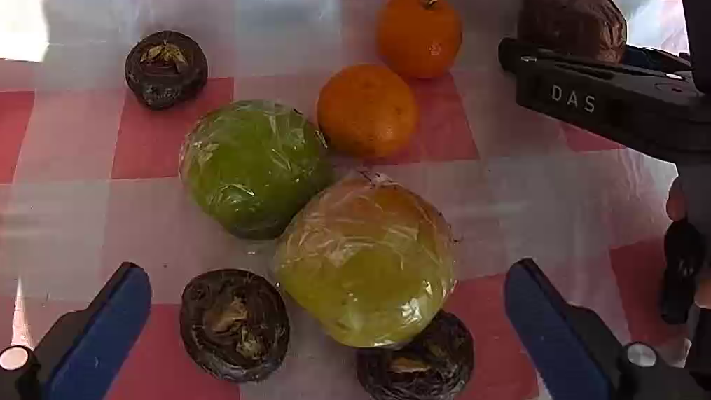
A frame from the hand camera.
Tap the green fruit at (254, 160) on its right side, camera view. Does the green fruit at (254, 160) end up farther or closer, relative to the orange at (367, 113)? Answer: farther
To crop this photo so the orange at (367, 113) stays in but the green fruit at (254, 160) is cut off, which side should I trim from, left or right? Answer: left
